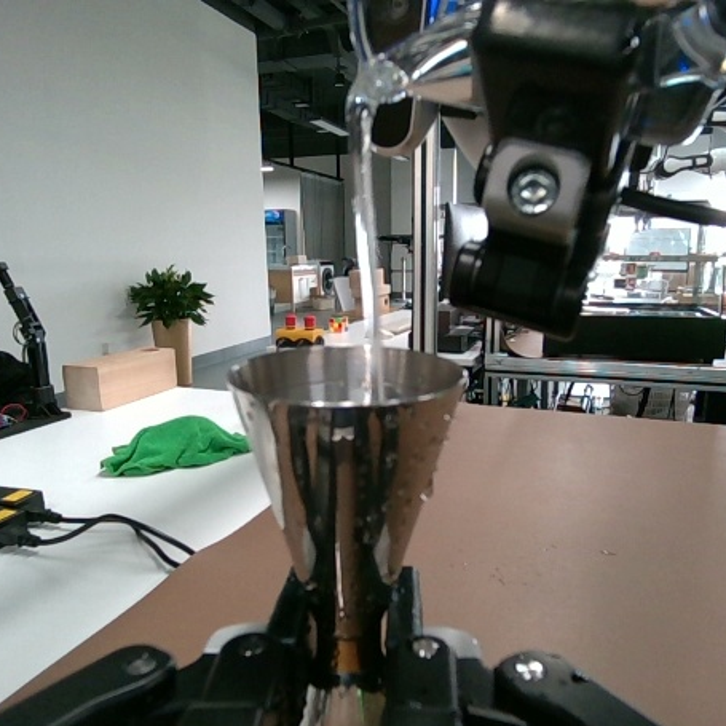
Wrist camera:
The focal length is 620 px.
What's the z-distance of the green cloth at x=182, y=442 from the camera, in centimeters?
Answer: 93.5 cm or so.
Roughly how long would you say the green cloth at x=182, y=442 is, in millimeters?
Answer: close to 178 mm
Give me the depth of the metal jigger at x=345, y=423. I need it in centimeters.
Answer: About 10.6 cm from the camera.
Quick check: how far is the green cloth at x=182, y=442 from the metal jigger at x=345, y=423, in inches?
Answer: About 34.9 in, straight-line.
